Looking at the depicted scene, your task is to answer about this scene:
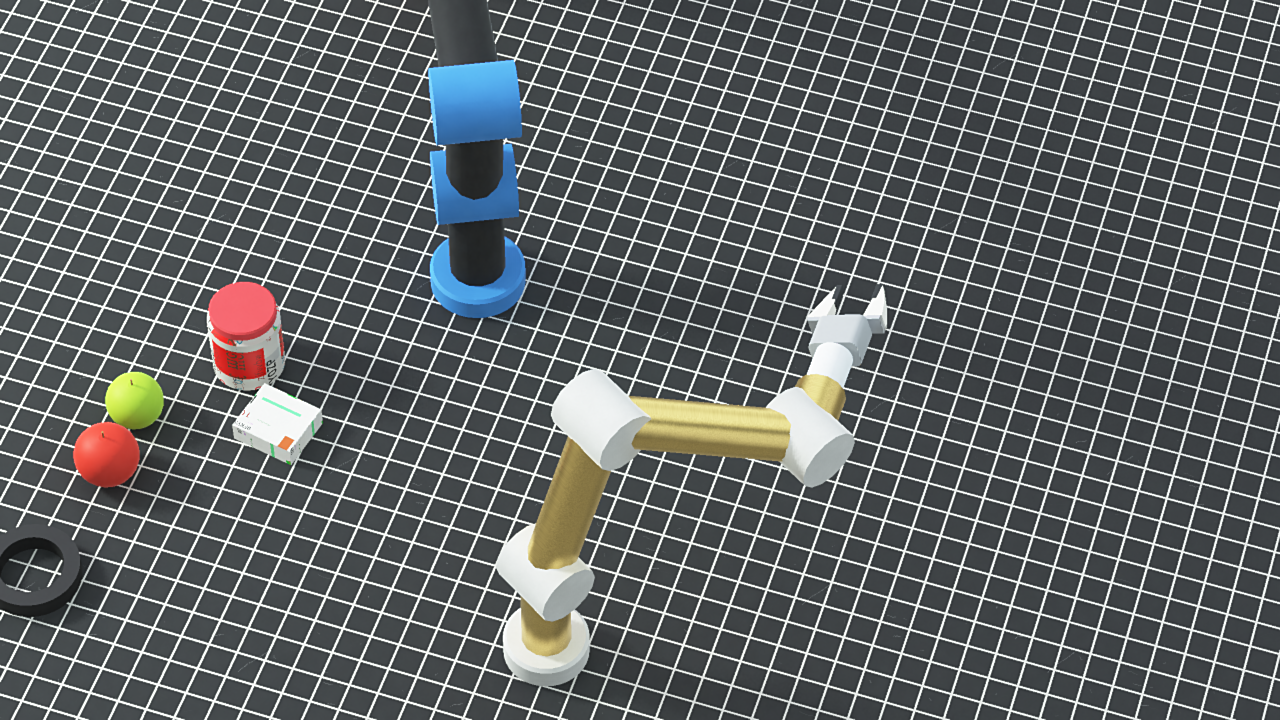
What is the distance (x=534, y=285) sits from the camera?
430.1cm

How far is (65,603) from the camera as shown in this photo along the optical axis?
4009 millimetres

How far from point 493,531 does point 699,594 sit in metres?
0.26

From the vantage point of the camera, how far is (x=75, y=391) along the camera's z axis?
4.19m

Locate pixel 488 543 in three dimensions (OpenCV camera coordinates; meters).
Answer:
(-0.177, 0.214, 4.069)

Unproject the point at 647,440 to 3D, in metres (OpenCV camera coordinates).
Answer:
(0.008, 0.085, 3.701)

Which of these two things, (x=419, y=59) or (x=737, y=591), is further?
(x=419, y=59)

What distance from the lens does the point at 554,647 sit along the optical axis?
12.875 feet

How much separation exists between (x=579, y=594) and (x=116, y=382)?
663mm

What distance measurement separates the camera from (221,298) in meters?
4.14

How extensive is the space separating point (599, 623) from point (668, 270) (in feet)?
1.72

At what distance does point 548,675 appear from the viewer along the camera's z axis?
393.0 centimetres

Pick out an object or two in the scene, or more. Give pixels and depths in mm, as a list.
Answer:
- jar (245, 336): 4112 mm
- box (277, 424): 4133 mm

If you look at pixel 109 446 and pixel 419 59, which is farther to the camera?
pixel 419 59

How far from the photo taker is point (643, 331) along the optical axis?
4.26m

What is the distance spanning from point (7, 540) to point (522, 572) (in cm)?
63.9

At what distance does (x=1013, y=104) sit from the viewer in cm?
449.0

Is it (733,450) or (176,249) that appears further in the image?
(176,249)
